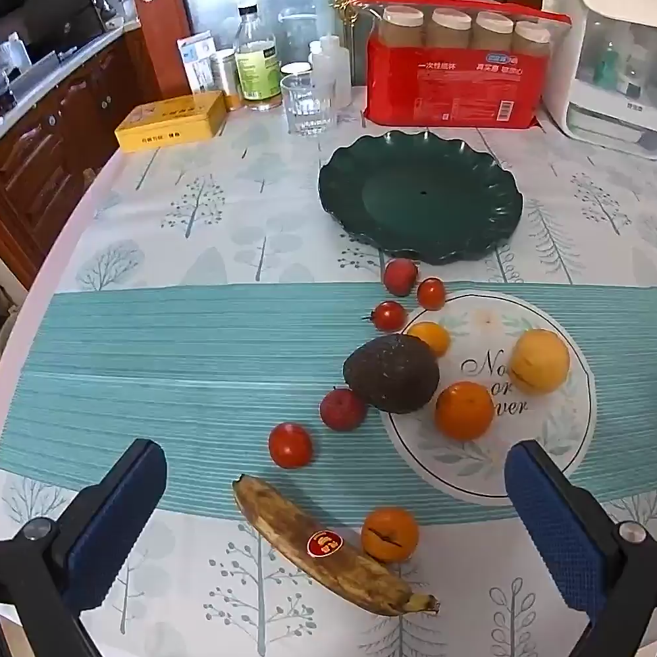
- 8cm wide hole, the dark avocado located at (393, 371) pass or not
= Yes.
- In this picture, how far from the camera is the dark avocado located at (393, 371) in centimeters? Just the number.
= 28.5
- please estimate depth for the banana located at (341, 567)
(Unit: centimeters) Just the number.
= 22.7
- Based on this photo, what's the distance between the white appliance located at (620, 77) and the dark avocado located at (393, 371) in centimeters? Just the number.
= 62.9
